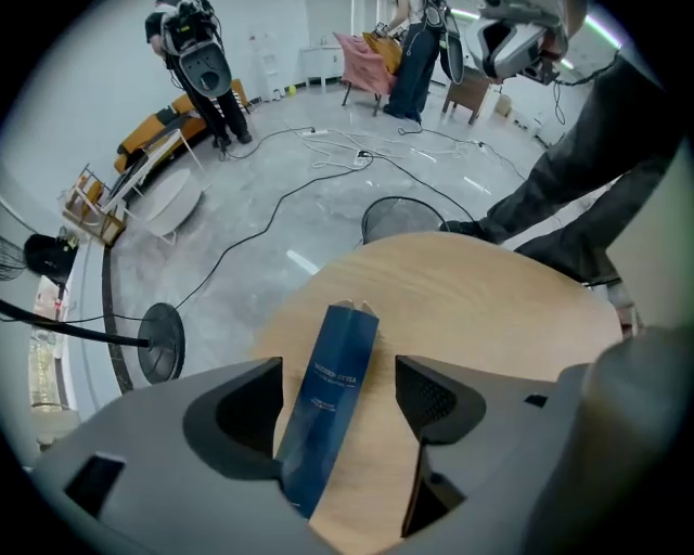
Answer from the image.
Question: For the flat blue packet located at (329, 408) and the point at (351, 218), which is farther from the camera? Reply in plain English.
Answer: the point at (351, 218)

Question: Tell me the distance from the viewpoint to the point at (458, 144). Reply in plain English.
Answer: Close to 1.090 m.

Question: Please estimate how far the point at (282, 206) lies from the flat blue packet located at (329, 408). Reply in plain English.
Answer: They're about 0.862 m apart.

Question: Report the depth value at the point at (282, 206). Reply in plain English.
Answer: I'd say 0.757 m.

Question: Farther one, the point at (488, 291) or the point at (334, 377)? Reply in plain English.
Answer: The point at (488, 291) is the farther one.

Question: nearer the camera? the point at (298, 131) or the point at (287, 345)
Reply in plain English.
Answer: The point at (287, 345) is closest.

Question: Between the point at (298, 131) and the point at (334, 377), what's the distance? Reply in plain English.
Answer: Straight line: 1.686 m.

